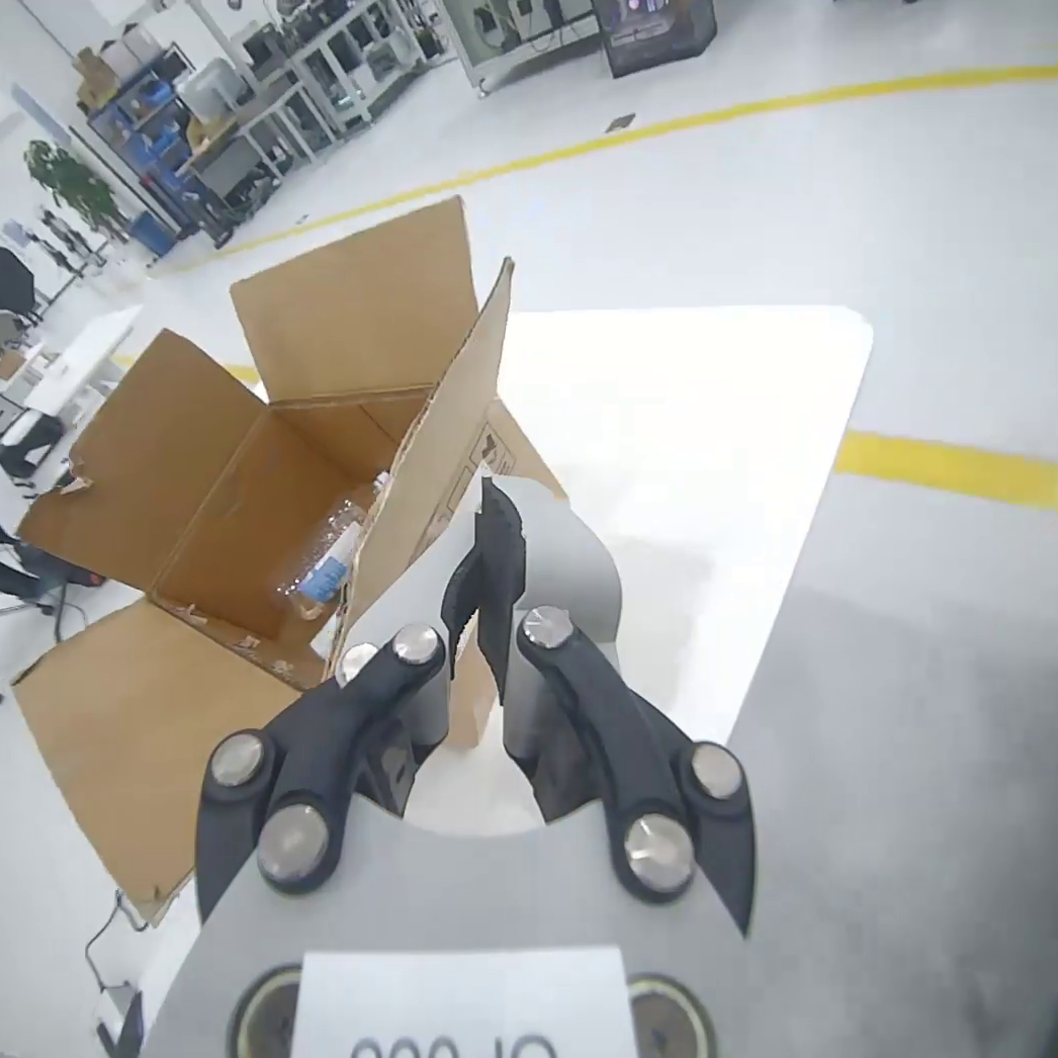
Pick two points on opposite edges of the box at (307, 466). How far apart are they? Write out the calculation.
Actual size ≈ 40.7 cm
Edges: (39, 746), (474, 292)
Size in the image = sqrt((474 - 39)^2 + (746 - 292)^2) = 629 px
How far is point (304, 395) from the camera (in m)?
0.487
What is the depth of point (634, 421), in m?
0.471
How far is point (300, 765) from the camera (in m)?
0.067
